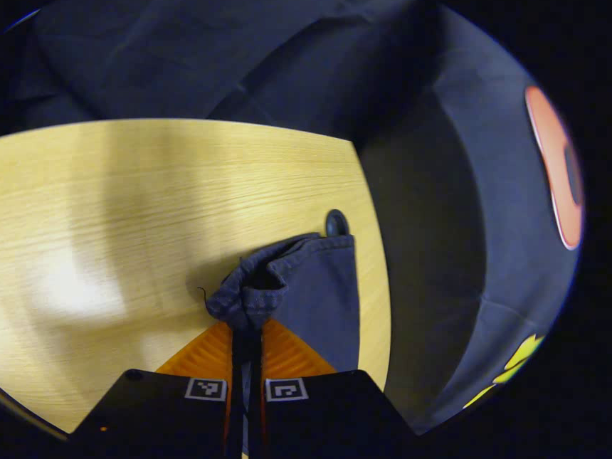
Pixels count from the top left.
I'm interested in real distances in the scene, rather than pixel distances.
measured distance pixel column 182, row 94 to pixel column 112, row 349 = 52.3 centimeters
farther object (pixel column 112, row 349 | pixel column 181, row 94) = pixel column 181, row 94
measured depth of pixel column 292, row 291 = 18.8 centimeters
depth of pixel column 134, row 90 = 30.4 centimeters
pixel column 182, row 94 observed depth = 35.6 centimeters
est. distance pixel column 134, row 90 to pixel column 292, row 291 = 55.7 centimeters
pixel column 159, row 303 camera depth = 11.6 centimeters
distance camera to pixel column 359, row 245 = 31.9 centimeters
